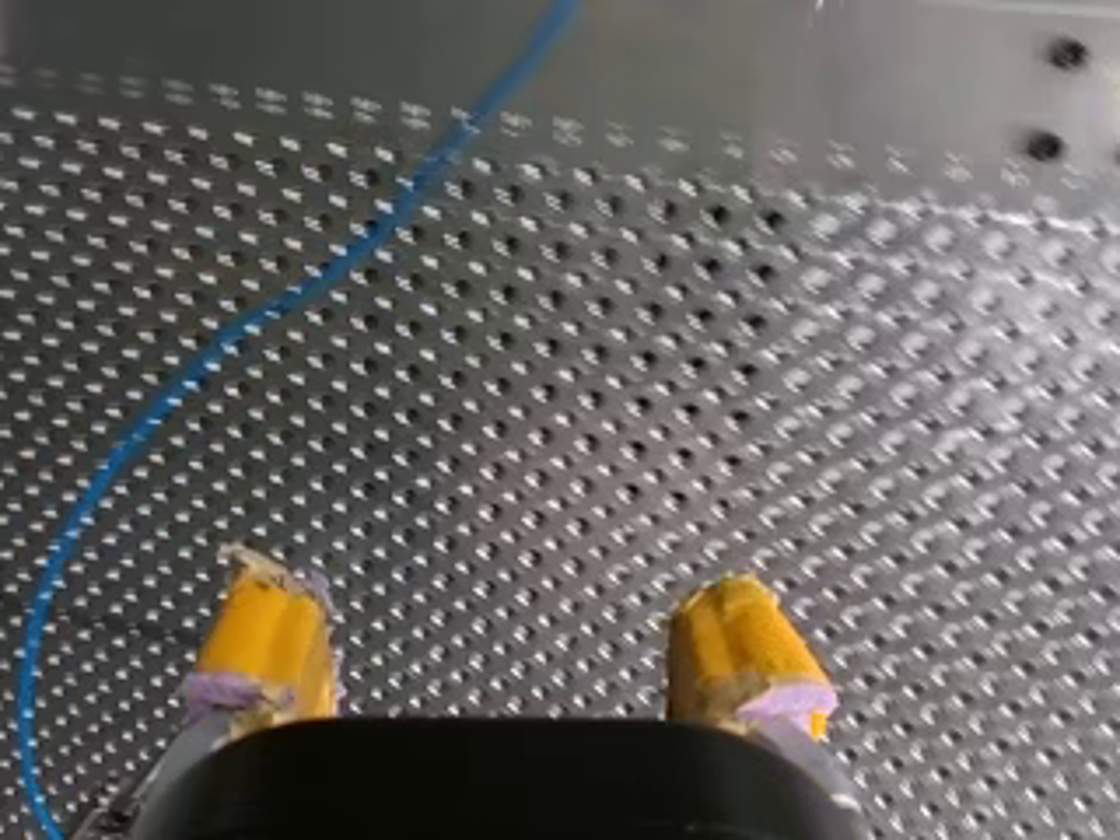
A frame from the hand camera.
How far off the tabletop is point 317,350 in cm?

Its height is 0.0 centimetres.

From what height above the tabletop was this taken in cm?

The camera is at 41.1 centimetres.

